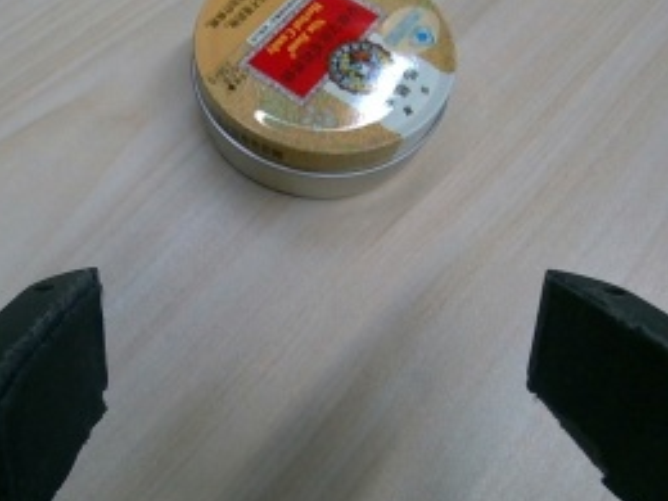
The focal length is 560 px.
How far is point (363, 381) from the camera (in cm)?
13.8
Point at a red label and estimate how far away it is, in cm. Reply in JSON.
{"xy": [332, 21], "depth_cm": 15.0}
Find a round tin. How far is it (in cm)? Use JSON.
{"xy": [325, 68], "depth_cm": 14.4}
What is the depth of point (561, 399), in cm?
8.9
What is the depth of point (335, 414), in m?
0.14
